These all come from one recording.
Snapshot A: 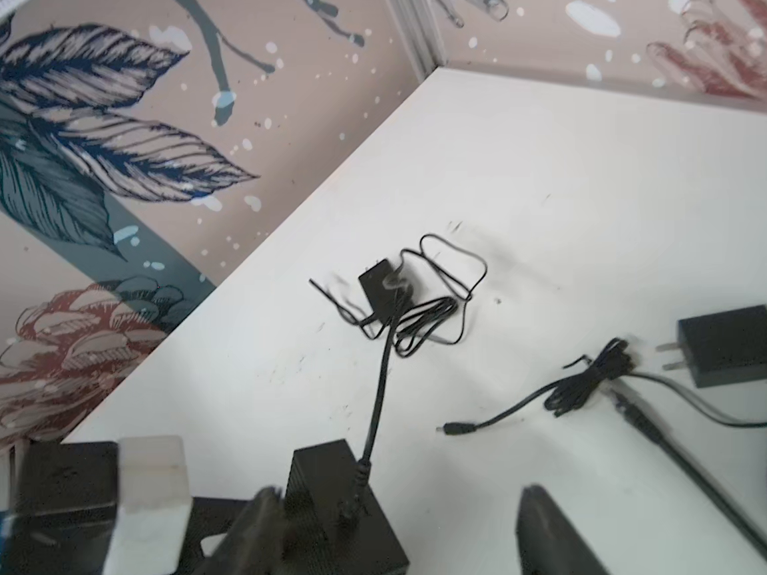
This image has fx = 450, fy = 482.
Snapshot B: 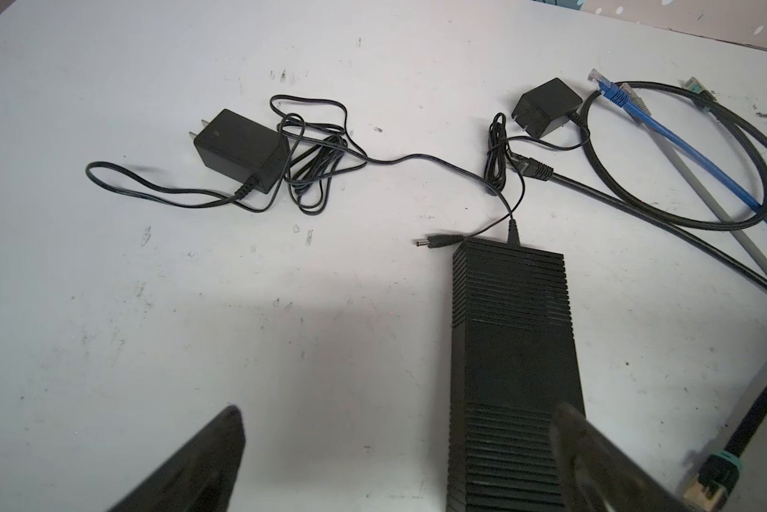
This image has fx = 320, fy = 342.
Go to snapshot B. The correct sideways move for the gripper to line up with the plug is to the left.
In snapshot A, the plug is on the right.
